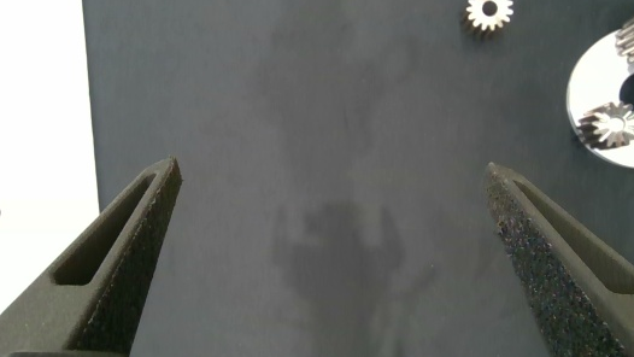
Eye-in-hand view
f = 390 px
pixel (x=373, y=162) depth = 0.413 m
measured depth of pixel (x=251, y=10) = 0.423 m
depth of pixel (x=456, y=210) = 0.407 m
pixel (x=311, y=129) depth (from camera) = 0.417 m
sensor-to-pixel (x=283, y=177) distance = 0.417 m
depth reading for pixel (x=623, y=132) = 0.360 m
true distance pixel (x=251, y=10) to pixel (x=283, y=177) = 0.186 m
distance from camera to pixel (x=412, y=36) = 0.413 m
